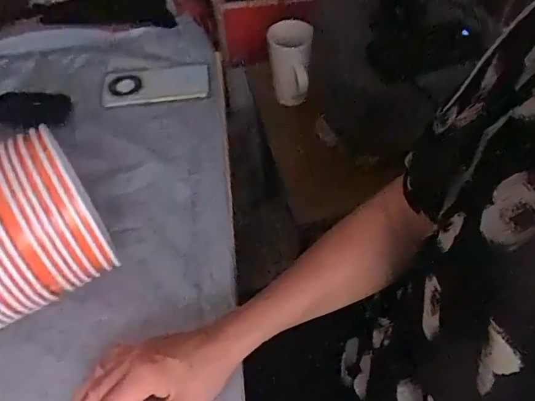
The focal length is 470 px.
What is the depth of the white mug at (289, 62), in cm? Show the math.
Opposite edges: (289, 19), (289, 106)
Real span ≈ 16.7 cm
Span in pixels = 106 − 19 = 87 px
Depth = focal length × real span / span in pixels = 470 × 16.7 / 87 = 90.2 cm
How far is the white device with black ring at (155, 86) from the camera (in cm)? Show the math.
Opposite edges: (102, 91), (209, 80)
Real span ≈ 16.8 cm
Span in pixels = √((209 − 102)² + (91 − 80)²) = 108 px
Depth = focal length × real span / span in pixels = 470 × 16.8 / 108 = 73.1 cm
